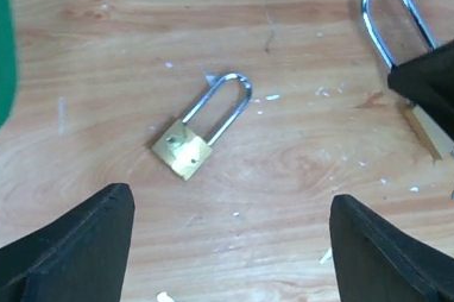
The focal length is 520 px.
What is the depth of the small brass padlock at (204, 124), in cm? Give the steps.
True span ≈ 7.5 cm
Edge pixels: (168, 164), (247, 79)
Span in the image = sqrt((247 - 168)^2 + (164 - 79)^2) = 116 px
Distance from the camera = focal length * true span / span in the image = 520 * 7.5 / 116 = 33.6 cm
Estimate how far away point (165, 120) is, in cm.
31.6
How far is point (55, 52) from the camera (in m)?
0.297
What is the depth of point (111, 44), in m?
0.306
